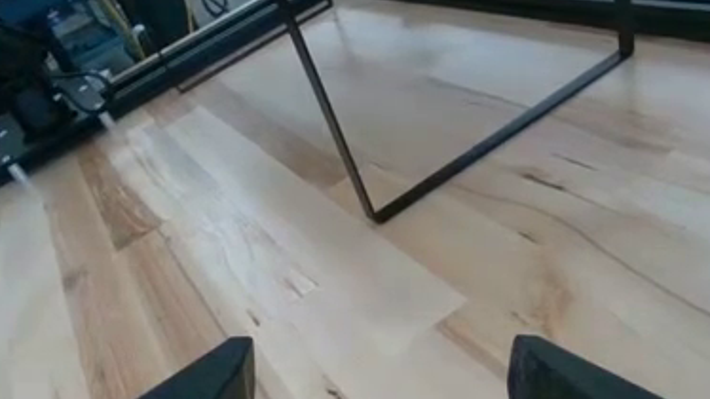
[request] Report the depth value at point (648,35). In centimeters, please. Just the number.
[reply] 41.6
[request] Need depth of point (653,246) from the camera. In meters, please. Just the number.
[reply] 0.265
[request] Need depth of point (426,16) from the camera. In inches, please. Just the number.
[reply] 23.3
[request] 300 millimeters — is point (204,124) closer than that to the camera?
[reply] no
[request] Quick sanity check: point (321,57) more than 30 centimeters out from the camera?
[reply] yes
